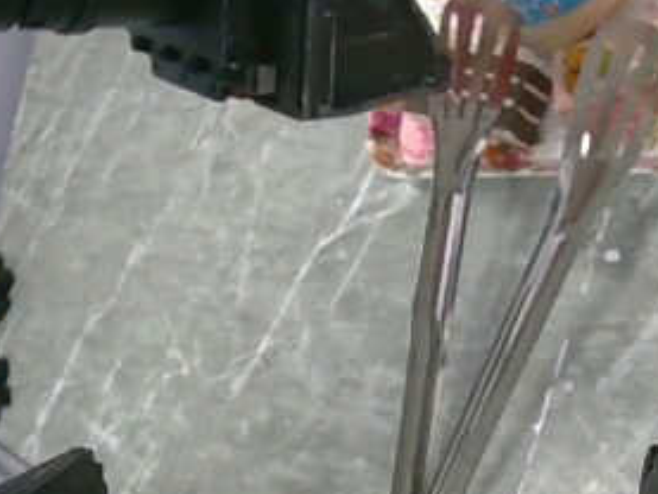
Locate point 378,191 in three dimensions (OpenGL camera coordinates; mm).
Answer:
(27, 29, -503)

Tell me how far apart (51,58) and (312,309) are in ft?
1.110

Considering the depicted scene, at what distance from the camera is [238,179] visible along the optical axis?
1.891ft

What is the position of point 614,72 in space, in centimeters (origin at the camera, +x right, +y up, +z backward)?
(11.2, 6.8, -36.7)

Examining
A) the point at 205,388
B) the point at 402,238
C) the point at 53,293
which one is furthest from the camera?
the point at 53,293

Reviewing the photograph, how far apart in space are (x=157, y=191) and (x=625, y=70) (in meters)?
0.348

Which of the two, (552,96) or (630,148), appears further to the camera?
(552,96)

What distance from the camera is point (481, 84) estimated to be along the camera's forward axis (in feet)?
1.318

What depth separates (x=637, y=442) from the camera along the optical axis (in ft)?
1.264

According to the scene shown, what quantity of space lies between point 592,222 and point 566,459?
0.108 m

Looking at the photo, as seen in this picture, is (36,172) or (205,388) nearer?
(205,388)

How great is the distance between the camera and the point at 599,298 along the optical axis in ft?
1.341

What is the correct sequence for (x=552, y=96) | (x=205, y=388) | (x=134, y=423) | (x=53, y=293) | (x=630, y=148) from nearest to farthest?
(x=630, y=148) → (x=552, y=96) → (x=205, y=388) → (x=134, y=423) → (x=53, y=293)

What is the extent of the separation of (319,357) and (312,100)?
0.772 ft

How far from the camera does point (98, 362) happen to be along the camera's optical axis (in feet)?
2.113

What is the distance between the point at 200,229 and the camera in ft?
1.948

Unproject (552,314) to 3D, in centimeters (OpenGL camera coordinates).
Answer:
(10.3, -3.1, -42.3)

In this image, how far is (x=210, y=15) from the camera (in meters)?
0.306

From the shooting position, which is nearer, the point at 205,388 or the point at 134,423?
the point at 205,388

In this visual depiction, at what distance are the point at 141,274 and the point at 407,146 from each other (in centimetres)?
22.4

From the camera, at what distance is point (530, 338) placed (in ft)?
1.314

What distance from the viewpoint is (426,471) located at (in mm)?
437

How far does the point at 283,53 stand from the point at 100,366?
39.2 cm
